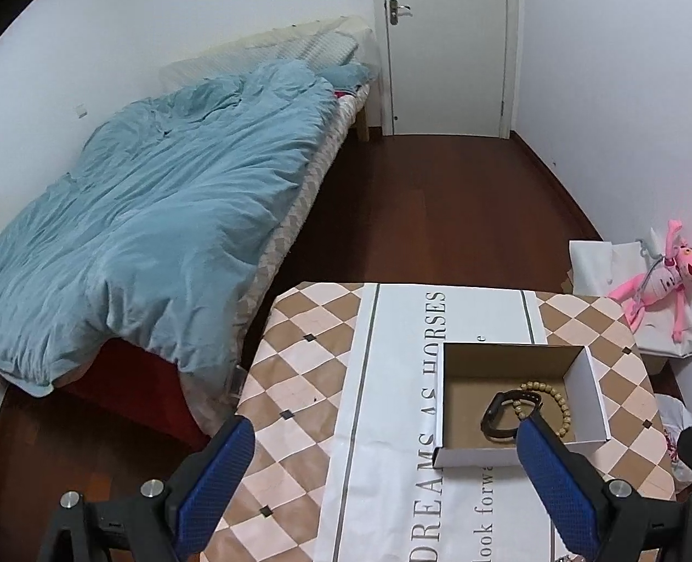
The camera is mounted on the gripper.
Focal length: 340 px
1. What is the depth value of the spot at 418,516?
around 10.6 in
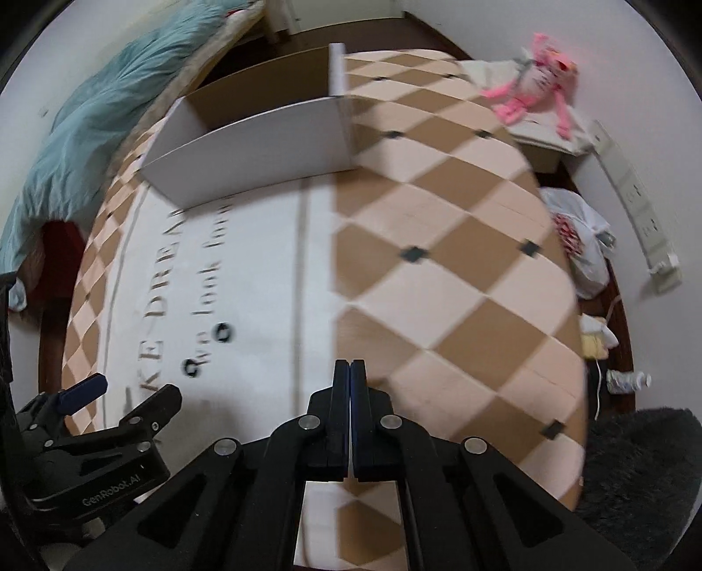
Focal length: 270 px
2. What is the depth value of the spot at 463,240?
around 6.4 in
